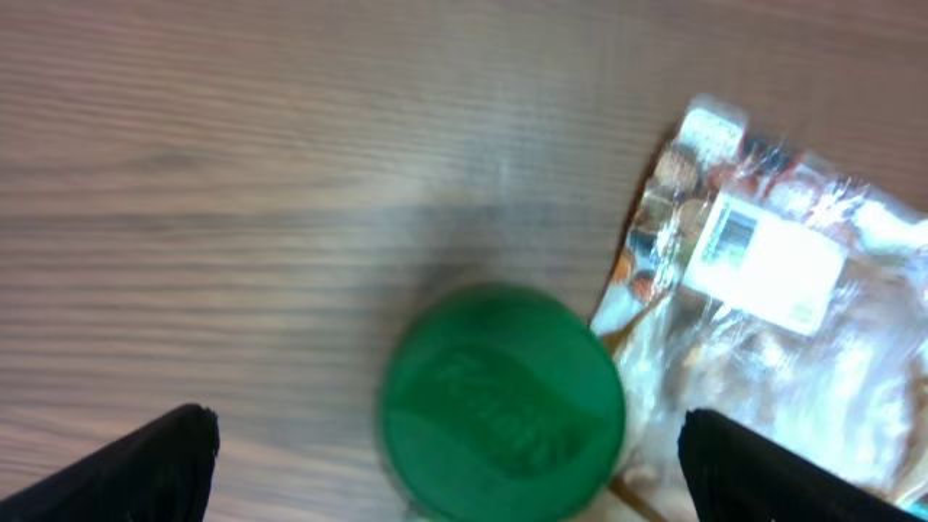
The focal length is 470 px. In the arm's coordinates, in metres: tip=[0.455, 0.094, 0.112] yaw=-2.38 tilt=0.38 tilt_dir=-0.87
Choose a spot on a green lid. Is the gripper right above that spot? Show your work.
Green lid: at (503, 405)
Going straight down, the gripper lands at: (457, 385)
Gap right in the picture ~ 0.011 m
Gap up in the picture ~ -0.005 m
Picture right, in the arm's axes = (cos(yaw), sin(yaw)) = (cos(-2.38), sin(-2.38)) = (-0.724, -0.690)
Picture up, in the arm's axes = (-sin(yaw), cos(yaw)) = (0.690, -0.724)
Move = gap right * picture right + gap up * picture up = 0.011 * (-0.724, -0.690) + (-0.005) * (0.690, -0.724) = (-0.011, -0.004) m
New position = tip + move = (0.455, 0.094) + (-0.011, -0.004) = (0.444, 0.090) m
Distance to move = sqrt((-0.011)**2 + (-0.004)**2) = 0.012 m
Lined up (within 0.02 m)? 0.012 < 0.02, so yes
